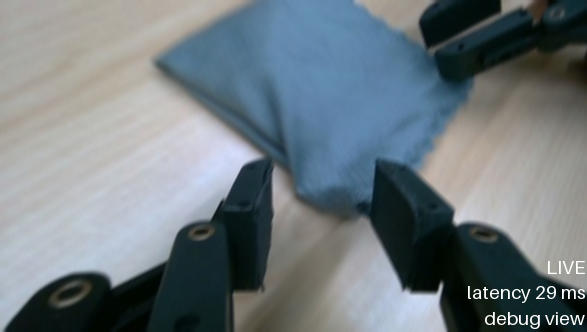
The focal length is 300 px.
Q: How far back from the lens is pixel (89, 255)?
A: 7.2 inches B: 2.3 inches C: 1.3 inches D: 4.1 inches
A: D
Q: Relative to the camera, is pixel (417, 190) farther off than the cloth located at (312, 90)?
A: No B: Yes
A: A
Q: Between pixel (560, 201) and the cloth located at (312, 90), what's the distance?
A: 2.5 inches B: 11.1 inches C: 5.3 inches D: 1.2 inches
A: C
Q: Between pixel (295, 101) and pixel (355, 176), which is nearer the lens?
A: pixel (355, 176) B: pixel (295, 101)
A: A
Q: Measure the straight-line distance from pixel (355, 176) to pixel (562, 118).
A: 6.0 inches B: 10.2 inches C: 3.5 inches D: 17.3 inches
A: A
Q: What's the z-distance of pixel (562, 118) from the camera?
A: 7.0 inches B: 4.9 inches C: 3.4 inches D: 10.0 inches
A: A
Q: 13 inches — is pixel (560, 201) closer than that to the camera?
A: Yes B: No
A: A
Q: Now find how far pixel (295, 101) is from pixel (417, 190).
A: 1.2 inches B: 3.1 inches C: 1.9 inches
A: B
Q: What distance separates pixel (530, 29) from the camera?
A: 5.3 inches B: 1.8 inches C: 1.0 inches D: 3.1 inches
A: A
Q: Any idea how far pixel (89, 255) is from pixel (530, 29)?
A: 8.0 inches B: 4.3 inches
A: A
